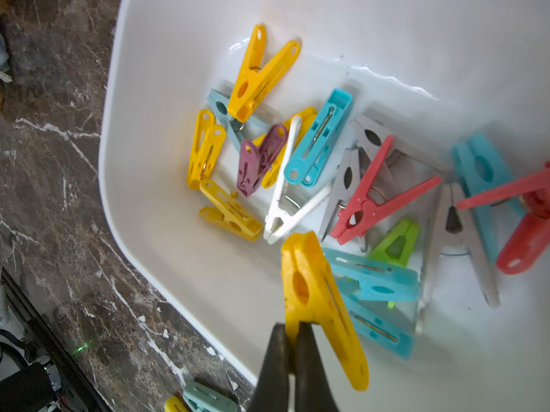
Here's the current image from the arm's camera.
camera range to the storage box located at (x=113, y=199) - 15.4 cm
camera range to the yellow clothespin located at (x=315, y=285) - 8.0 cm
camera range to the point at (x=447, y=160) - 11.2 cm
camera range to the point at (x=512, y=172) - 10.0 cm
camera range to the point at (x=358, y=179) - 12.4 cm
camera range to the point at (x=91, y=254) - 30.9 cm
